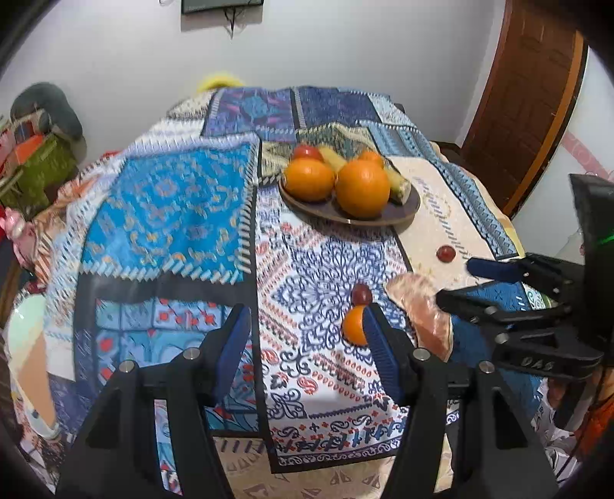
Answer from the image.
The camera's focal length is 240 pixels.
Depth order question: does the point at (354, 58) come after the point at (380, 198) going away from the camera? yes
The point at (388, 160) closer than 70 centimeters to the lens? yes
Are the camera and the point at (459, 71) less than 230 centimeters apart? yes
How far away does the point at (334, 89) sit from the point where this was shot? 55.0 centimeters
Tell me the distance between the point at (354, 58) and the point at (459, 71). 99.1 centimeters
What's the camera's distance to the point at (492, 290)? 23.9 centimeters
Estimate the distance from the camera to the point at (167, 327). 16.7 centimeters
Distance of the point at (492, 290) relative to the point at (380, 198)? 20.0 centimeters
